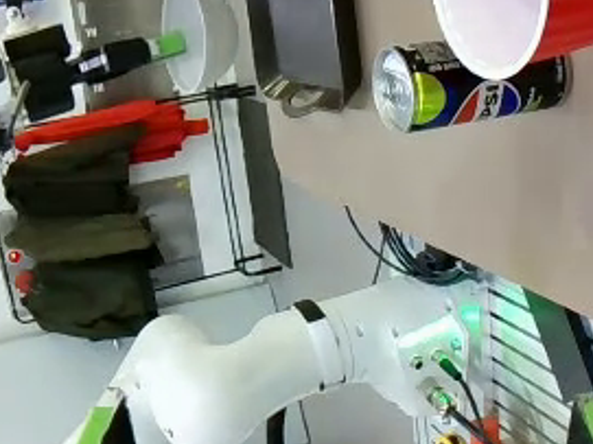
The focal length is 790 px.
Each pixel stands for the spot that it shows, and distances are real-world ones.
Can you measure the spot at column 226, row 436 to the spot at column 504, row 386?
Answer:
330 millimeters
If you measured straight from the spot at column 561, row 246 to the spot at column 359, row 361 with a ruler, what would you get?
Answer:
477 millimeters
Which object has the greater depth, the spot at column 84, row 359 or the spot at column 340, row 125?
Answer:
The spot at column 84, row 359
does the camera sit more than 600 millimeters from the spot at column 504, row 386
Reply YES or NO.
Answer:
YES
